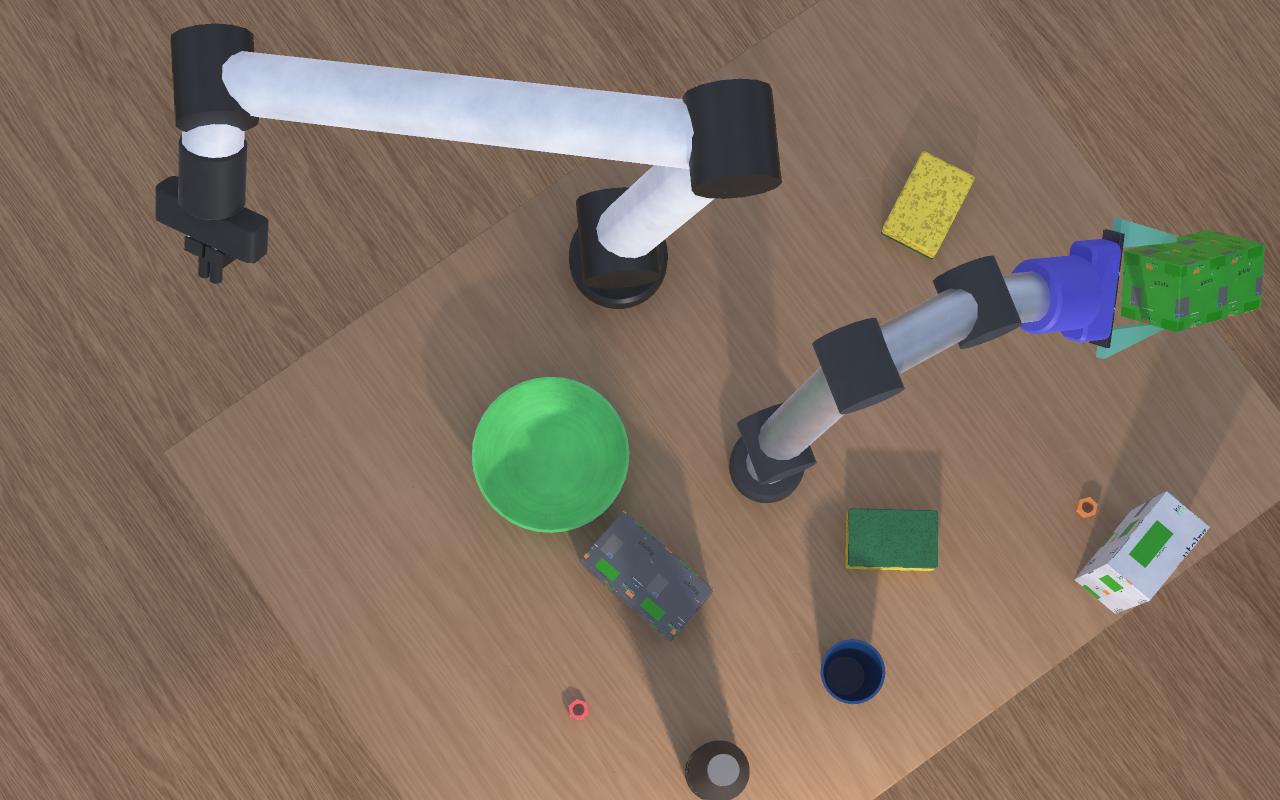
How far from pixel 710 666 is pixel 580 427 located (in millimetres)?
288

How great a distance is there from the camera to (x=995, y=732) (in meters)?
3.342

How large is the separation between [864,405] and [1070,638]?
57.5 centimetres

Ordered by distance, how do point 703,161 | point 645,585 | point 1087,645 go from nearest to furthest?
point 703,161
point 645,585
point 1087,645

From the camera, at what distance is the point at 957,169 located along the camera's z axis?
2531 mm

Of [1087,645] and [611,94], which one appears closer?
[611,94]

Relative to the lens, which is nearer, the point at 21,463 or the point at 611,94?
the point at 611,94

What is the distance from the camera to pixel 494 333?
2.522m

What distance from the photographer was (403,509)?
248.9 centimetres

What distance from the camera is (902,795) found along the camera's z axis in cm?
332.6

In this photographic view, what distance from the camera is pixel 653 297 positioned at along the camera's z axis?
253.0 cm

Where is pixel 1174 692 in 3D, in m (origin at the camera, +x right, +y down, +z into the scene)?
(0.763, 0.418, 3.354)

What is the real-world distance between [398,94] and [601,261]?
1.023 ft

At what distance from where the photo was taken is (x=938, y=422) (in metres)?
2.510

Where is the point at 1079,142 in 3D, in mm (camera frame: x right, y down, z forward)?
(653, -382, 3488)

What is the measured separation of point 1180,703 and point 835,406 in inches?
58.11

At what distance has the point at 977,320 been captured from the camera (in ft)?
6.785
